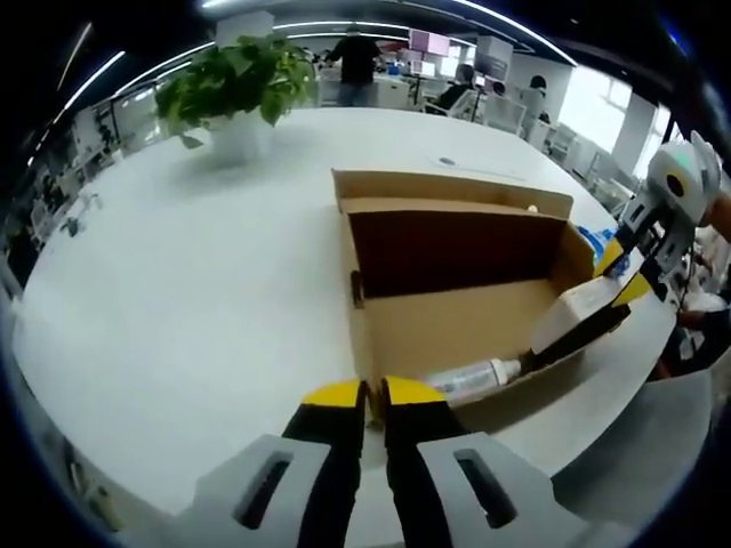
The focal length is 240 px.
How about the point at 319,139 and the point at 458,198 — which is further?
the point at 319,139

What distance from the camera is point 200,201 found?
0.34m

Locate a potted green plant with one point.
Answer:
(235, 80)

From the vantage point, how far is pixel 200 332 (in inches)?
7.70

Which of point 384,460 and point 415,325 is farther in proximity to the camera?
point 415,325

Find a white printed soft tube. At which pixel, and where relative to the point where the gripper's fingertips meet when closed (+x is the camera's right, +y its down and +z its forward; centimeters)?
[568, 316], offset (14.7, -1.7, 1.0)

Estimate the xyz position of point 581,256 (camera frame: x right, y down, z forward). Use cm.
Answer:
(26.3, -2.0, 22.2)

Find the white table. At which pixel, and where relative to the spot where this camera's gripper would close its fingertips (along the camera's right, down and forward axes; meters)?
[171, 298], offset (-0.242, -0.018, 0.090)

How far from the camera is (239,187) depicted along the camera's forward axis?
0.37 meters

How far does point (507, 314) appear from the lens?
24.2 centimetres

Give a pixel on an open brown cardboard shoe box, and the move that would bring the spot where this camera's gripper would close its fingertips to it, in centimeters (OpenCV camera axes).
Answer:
[456, 188], offset (13.5, -18.5, 23.5)

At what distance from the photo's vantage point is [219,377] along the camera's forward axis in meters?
0.17

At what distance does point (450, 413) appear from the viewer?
7.5 centimetres

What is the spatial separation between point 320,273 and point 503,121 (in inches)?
135.38

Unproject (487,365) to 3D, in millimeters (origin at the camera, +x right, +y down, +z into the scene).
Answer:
(94, 79, 176)

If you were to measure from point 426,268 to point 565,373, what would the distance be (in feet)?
0.70

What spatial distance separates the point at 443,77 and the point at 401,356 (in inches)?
171.67

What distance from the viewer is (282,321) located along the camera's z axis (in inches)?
8.60

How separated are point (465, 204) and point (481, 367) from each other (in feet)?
0.89

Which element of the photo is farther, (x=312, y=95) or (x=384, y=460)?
(x=312, y=95)

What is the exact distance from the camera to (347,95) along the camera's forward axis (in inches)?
86.02
